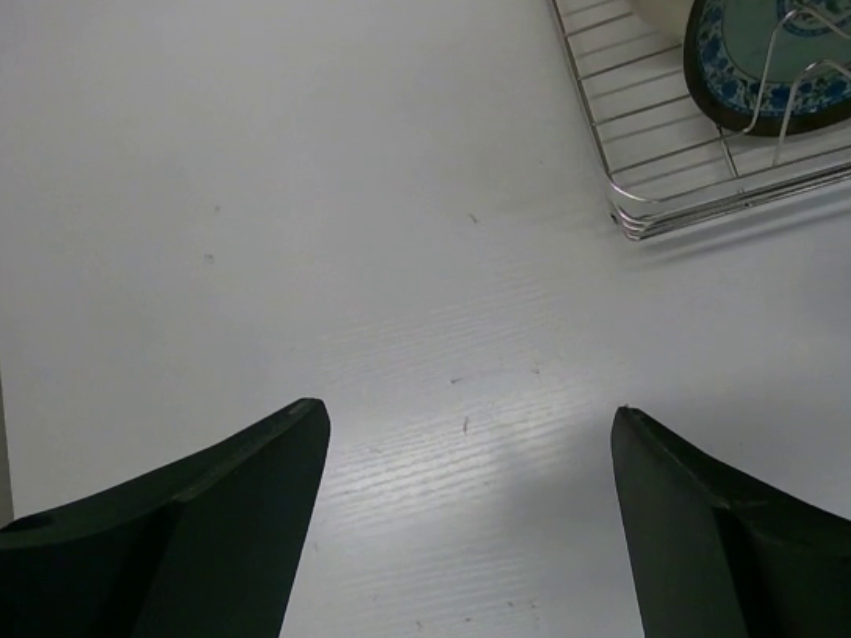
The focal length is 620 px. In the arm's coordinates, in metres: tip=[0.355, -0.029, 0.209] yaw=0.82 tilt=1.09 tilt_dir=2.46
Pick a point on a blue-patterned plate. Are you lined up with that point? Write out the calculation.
Blue-patterned plate: pixel (742, 5)
Going straight down, the gripper lands at: (526, 451)
Offset right in the picture ~ 0.106 m
Offset up in the picture ~ 0.199 m
Picture right, in the arm's axes = (cos(yaw), sin(yaw)) = (cos(0.82), sin(0.82)) = (0.682, 0.731)
Picture up, in the arm's axes = (-sin(yaw), cos(yaw)) = (-0.731, 0.682)
Move = offset right * picture right + offset up * picture up = 0.106 * (0.682, 0.731) + 0.199 * (-0.731, 0.682) = (-0.073, 0.213) m
New position = tip + move = (0.355, -0.029) + (-0.073, 0.213) = (0.282, 0.184) m
Length of the move = sqrt((-0.073)**2 + 0.213**2) = 0.225 m
Lined up (within 0.02 m)? 0.225 >= 0.02, so no
